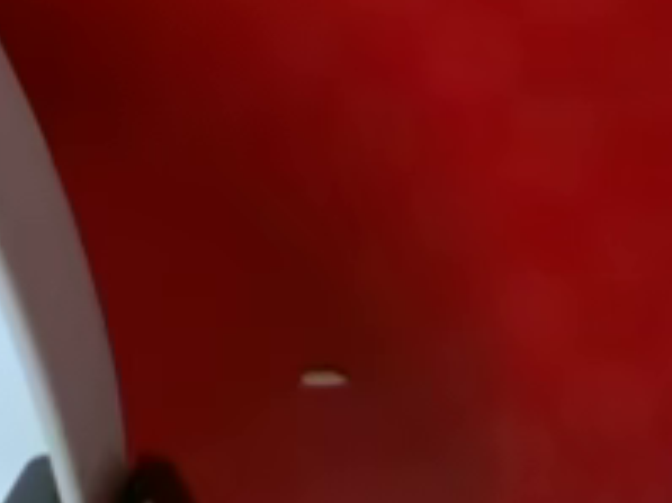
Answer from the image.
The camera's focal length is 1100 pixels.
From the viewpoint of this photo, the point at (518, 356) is 6.9 in away.
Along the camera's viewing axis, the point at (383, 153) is 6.6 in out.
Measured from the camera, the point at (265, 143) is 6.7 in away.
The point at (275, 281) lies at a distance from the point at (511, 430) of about 1.7 in.
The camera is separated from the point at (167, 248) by 7.0 in.
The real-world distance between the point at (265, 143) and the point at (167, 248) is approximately 1.0 in.
